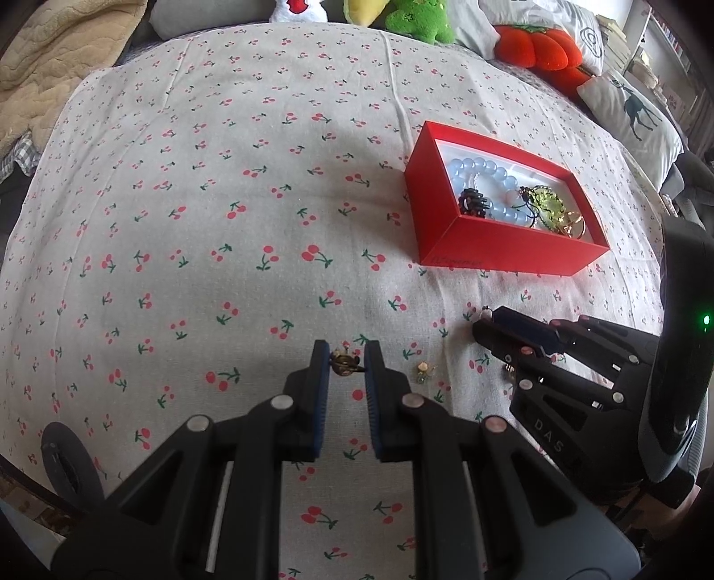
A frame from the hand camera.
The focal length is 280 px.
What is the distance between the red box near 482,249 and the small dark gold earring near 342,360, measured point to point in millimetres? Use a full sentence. The 3D distance between the red box near 482,249 and the small dark gold earring near 342,360 comes to 113 mm.
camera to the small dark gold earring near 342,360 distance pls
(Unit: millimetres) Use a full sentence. The camera is separated from the small dark gold earring near 342,360 by 121 mm.
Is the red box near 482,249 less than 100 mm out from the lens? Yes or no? no
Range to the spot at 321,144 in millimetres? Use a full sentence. The depth of the spot at 321,144 is 210 mm.
